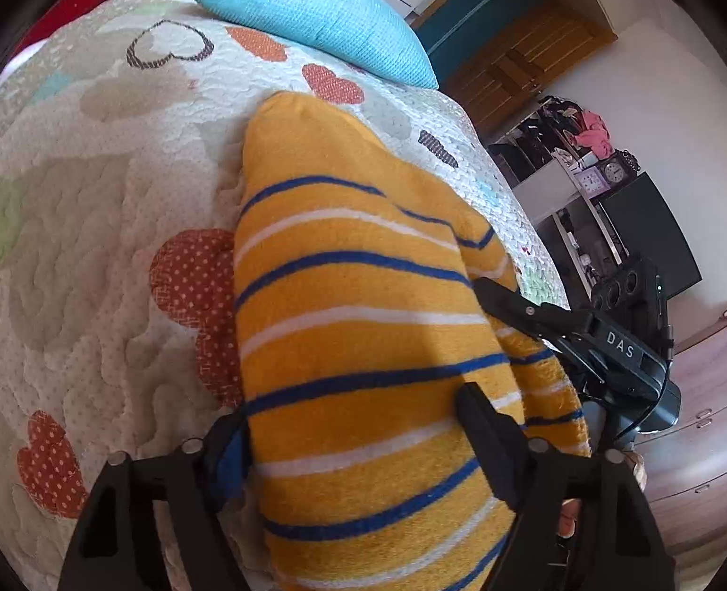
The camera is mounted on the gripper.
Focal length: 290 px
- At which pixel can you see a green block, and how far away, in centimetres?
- I don't see a green block.
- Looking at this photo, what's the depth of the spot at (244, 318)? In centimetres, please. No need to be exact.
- 10 cm
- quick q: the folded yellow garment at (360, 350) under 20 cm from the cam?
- yes
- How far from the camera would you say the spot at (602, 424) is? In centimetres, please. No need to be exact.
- 13 cm
